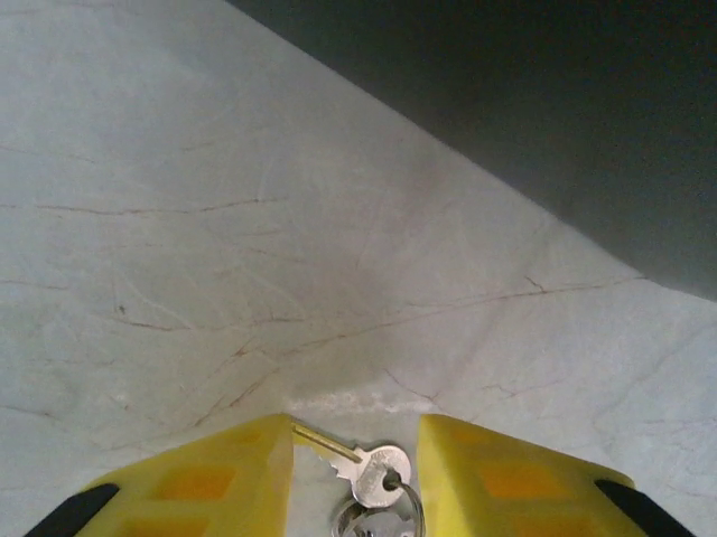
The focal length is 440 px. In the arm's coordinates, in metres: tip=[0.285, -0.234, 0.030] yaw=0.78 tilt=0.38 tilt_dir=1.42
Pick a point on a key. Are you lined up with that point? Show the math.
Key: at (375, 468)
Spot straight below the gripper: (338, 405)
Error right in the image: about 0.010 m
Error up in the image: about -0.020 m
Image right, in the arm's axes = (cos(yaw), sin(yaw)) = (cos(0.78), sin(0.78)) = (0.711, 0.703)
Image up, in the arm's axes = (-sin(yaw), cos(yaw)) = (-0.703, 0.711)
Move = error right * image right + error up * image up = 0.010 * (0.711, 0.703) + (-0.020) * (-0.703, 0.711) = (0.021, -0.007) m
Target = tip + move = (0.285, -0.234) + (0.021, -0.007) = (0.306, -0.241) m
Distance to move = sqrt(0.021^2 + (-0.007)^2) = 0.022 m
Lined up (within 0.02 m)? 0.022 >= 0.02, so no
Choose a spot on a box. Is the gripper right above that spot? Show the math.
Box: at (538, 111)
Spot straight below the gripper: (338, 405)
Error right in the image: about 0.041 m
Error up in the image: about 0.067 m
Image right, in the arm's axes = (cos(yaw), sin(yaw)) = (cos(0.78), sin(0.78)) = (0.711, 0.703)
Image up, in the arm's axes = (-sin(yaw), cos(yaw)) = (-0.703, 0.711)
Move = error right * image right + error up * image up = 0.041 * (0.711, 0.703) + 0.067 * (-0.703, 0.711) = (-0.018, 0.076) m
Target = tip + move = (0.285, -0.234) + (-0.018, 0.076) = (0.267, -0.158) m
Distance to move = sqrt((-0.018)^2 + 0.076^2) = 0.078 m
Lined up (within 0.02 m)? 0.078 >= 0.02, so no
